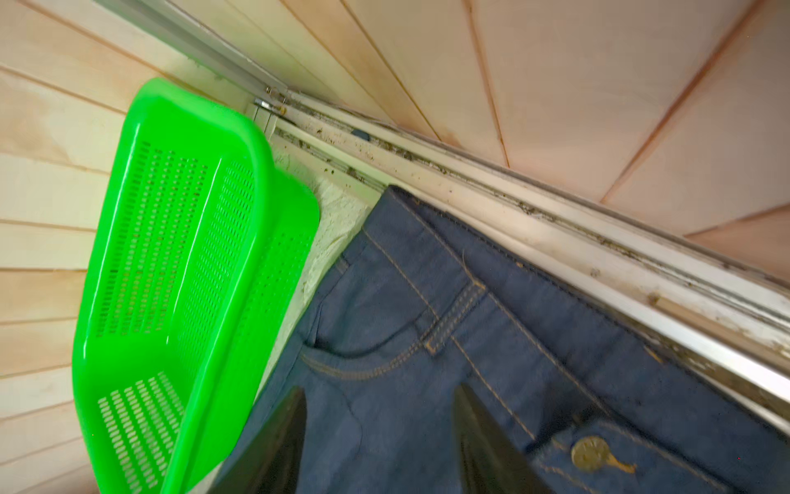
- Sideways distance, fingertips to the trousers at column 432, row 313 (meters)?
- I'd say 0.043 m to the right.
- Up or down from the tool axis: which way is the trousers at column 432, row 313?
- Go down.
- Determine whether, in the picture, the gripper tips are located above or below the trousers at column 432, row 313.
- In the picture, the gripper tips are below the trousers at column 432, row 313.
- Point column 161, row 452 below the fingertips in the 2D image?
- Yes.
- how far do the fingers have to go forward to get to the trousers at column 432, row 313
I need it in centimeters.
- 9.7 cm or so.
